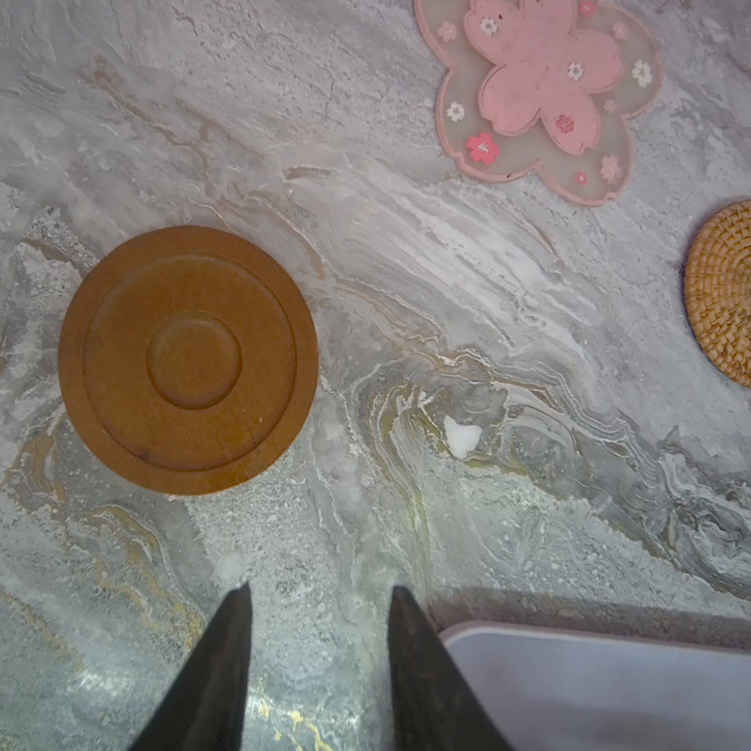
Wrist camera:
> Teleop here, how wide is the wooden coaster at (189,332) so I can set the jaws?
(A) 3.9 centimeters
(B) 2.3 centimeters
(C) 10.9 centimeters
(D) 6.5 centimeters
C
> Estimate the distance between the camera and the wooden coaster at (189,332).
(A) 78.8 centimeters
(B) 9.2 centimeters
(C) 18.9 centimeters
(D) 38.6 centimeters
C
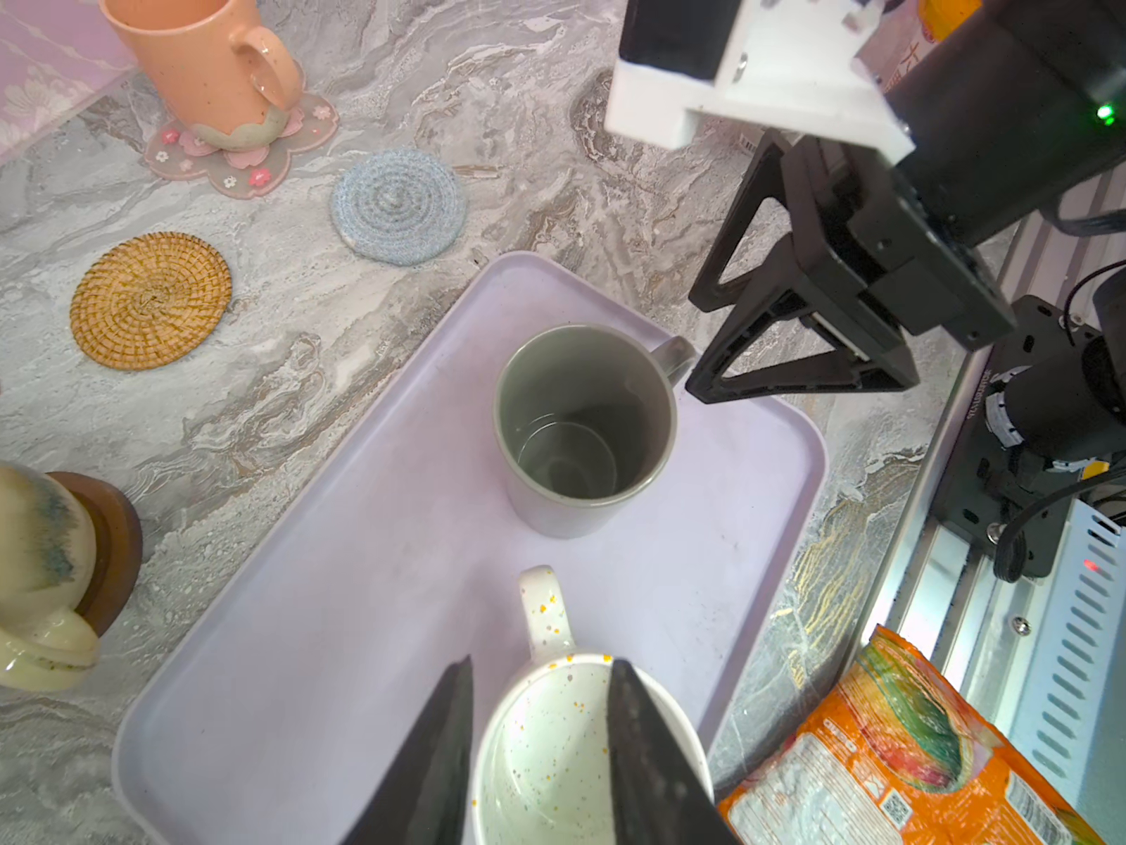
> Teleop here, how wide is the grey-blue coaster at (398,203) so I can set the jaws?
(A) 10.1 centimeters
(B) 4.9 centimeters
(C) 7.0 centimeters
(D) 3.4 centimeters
A
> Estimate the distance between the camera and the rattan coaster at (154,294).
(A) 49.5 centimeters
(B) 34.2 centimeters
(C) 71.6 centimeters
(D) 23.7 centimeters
B
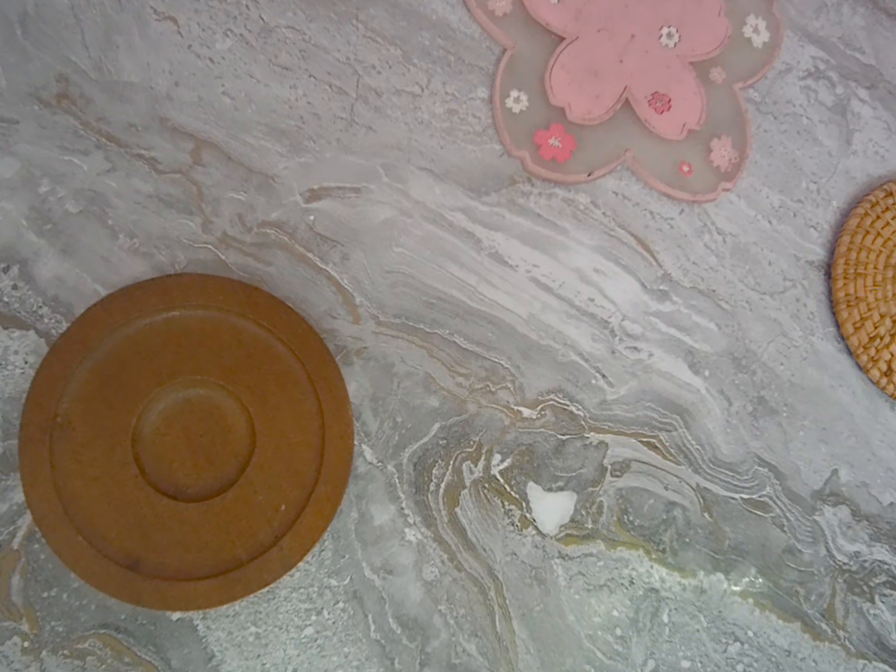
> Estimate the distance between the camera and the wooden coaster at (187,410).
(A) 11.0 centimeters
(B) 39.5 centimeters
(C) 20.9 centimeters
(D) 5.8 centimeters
C
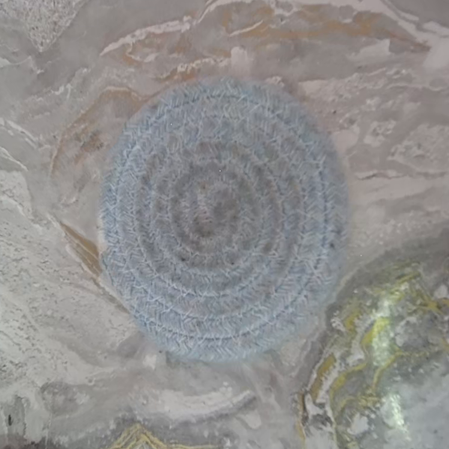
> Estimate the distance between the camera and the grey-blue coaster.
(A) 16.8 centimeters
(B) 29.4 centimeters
A
